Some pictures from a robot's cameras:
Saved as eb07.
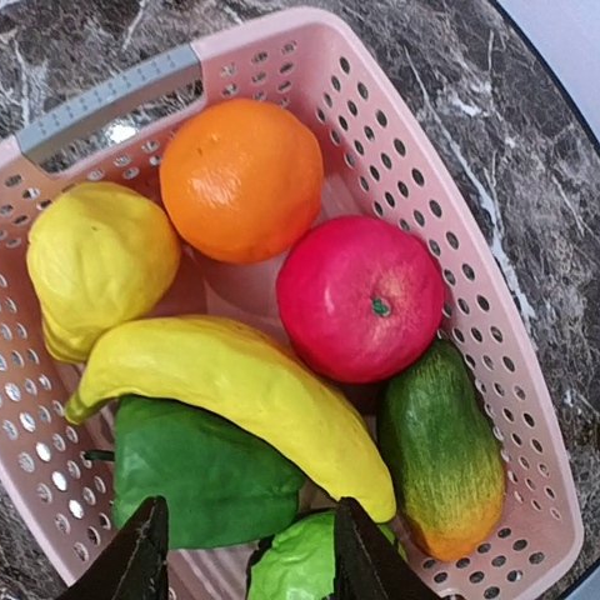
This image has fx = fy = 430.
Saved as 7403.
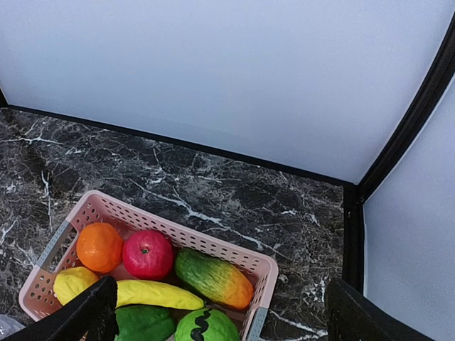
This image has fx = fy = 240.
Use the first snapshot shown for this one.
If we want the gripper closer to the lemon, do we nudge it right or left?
Left

